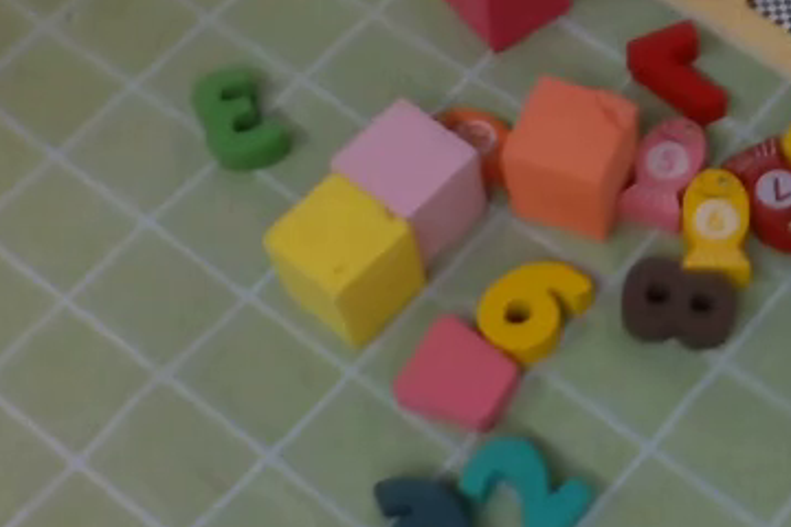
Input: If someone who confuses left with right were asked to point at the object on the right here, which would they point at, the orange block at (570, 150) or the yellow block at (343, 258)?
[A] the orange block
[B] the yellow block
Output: B
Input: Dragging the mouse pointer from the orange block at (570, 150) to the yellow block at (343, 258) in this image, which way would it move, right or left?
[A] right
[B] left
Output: B
